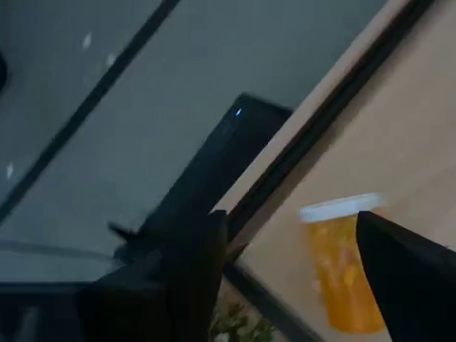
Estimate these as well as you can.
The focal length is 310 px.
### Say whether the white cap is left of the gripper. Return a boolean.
False

